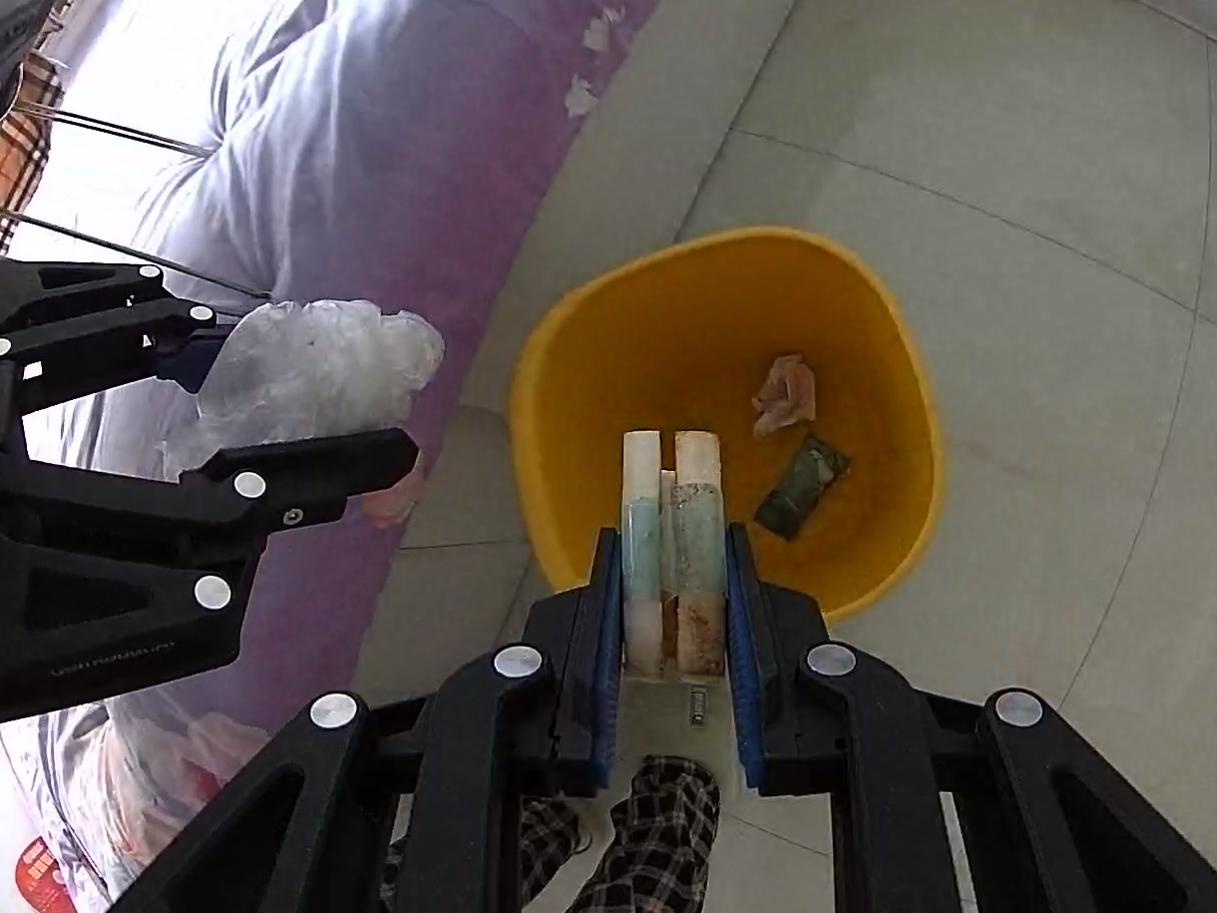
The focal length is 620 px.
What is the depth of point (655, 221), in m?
0.68
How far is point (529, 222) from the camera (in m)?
0.38
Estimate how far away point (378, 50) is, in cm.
27.9
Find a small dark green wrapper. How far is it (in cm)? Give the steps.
Pixel: (802, 485)
Edge pixels: (773, 533), (831, 445)
Apparent span = sqrt((831 - 773)^2 + (533 - 445)^2) = 105 px
Actual span ≈ 8.8 cm
Depth = focal length * actual span / apparent span = 620 * 8.8 / 105 = 52.0 cm
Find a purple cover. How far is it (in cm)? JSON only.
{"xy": [402, 30], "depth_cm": 28.0}
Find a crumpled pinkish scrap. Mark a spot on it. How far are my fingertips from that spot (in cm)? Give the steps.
Where the fingertips would meet: pixel (684, 559), depth ≈ 12.9 cm
Crumpled pinkish scrap: pixel (785, 393), depth ≈ 49.0 cm
Forward = object depth - fingertip depth = 49.0 - 12.9 = 36.1 cm
Right of the fingertips ≈ 8.4 cm
Down from the fingertips ≈ -3.3 cm
Distance = sqrt(forward^2 + right^2 + down^2) = sqrt(36.1^2 + 8.4^2 + (-3.3)^2) = 37.2 cm
